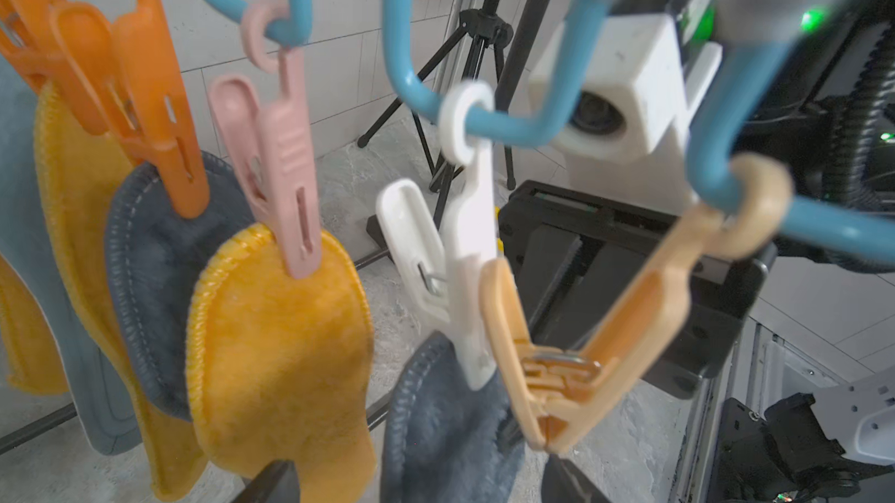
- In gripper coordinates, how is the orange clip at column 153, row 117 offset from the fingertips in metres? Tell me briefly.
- Go 0.080 m to the left, 0.075 m up and 0.055 m forward.
